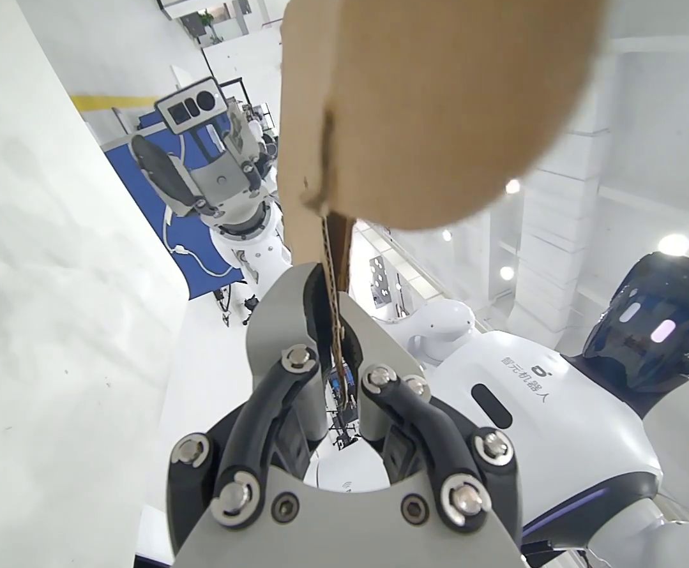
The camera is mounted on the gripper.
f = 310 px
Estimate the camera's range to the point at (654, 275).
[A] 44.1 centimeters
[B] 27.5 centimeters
[A]
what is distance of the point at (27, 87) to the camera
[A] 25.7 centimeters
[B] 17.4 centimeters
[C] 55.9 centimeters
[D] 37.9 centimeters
[D]
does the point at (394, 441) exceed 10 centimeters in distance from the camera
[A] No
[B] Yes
[A]
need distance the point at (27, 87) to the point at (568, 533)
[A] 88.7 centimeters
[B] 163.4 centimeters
[A]
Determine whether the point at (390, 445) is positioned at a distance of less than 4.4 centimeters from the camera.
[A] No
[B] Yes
[A]
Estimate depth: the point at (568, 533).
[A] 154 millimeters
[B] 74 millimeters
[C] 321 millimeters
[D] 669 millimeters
[C]
